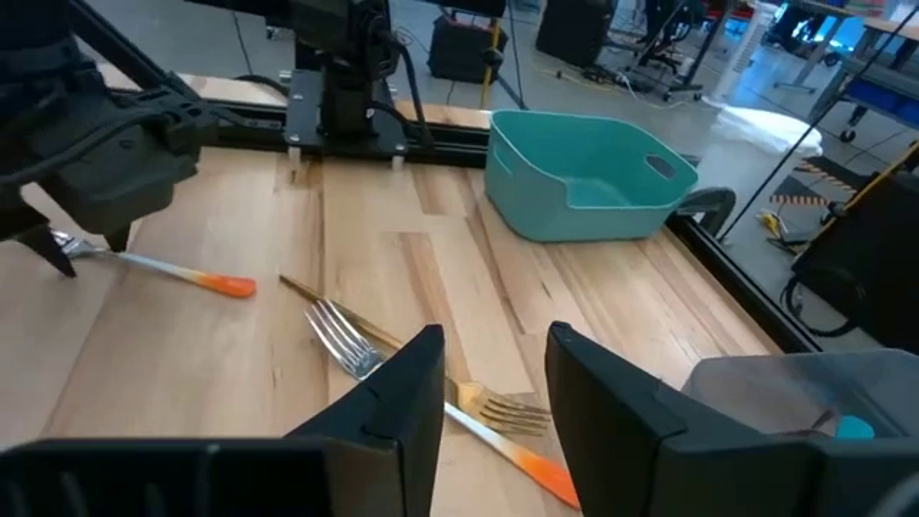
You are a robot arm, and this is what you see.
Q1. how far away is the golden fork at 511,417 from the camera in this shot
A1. around 29.5 centimeters

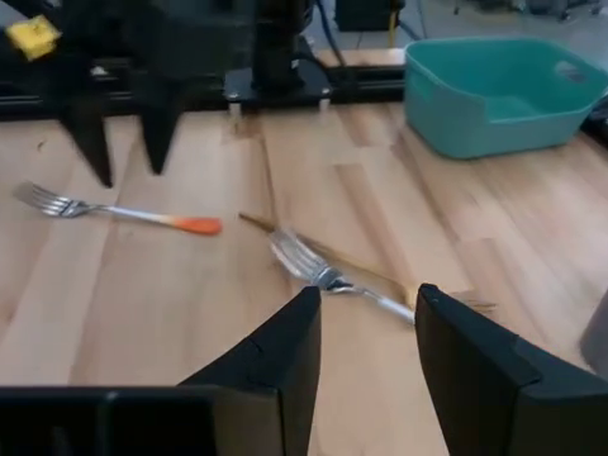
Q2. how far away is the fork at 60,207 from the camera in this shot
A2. around 34.8 centimeters

